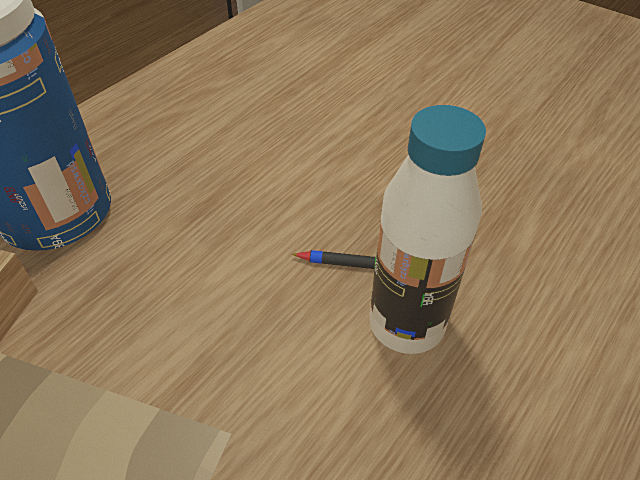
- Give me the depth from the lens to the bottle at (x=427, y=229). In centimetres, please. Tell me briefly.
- Around 25.0 cm.
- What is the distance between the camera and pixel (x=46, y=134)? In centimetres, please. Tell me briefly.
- Roughly 31.6 cm.
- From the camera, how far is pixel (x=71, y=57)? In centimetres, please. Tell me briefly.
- That's 218.6 cm.
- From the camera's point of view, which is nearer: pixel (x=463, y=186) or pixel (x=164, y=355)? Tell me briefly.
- Pixel (x=463, y=186), I think.
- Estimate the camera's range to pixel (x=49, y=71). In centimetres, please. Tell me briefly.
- About 30.5 cm from the camera.
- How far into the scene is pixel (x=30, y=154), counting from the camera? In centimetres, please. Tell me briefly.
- That's 31.6 cm.
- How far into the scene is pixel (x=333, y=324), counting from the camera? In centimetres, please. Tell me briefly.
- Close to 33.8 cm.
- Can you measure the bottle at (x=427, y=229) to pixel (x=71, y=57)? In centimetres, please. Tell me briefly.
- About 228.1 cm apart.
